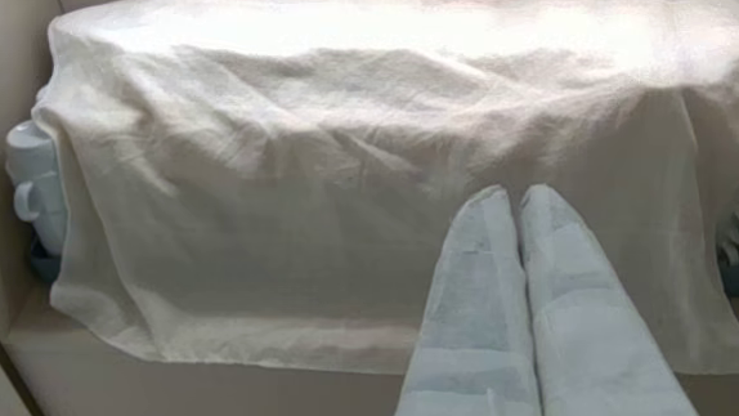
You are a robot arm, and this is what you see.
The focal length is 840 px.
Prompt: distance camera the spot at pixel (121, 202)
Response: roughly 87.1cm

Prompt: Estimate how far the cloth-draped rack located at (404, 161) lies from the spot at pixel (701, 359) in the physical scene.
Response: roughly 35.1cm

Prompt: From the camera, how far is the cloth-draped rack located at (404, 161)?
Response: roughly 82.2cm

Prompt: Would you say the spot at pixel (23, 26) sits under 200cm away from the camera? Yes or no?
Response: yes

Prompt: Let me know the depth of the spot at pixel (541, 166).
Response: roughly 79.3cm

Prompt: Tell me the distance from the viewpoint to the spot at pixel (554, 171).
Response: roughly 78.9cm

